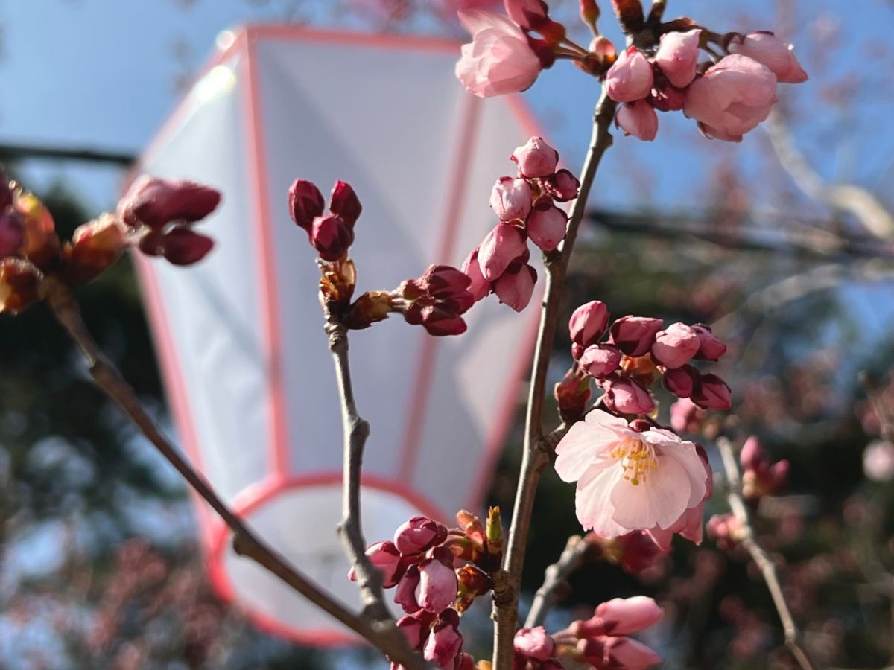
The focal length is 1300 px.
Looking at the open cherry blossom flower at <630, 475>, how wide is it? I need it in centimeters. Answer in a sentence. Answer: The open cherry blossom flower at <630, 475> is approximately 3.2 cm in width.
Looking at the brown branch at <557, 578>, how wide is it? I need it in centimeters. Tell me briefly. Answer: The brown branch at <557, 578> is approximately 0.6 cm in width.
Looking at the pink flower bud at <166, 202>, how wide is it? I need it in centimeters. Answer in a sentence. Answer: The pink flower bud at <166, 202> is approximately 0.8 cm in width.
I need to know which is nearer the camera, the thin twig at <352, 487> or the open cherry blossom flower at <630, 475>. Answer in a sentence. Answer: When the thin twig at <352, 487> and the open cherry blossom flower at <630, 475> are compared by distance to the camera, the closer is the thin twig.
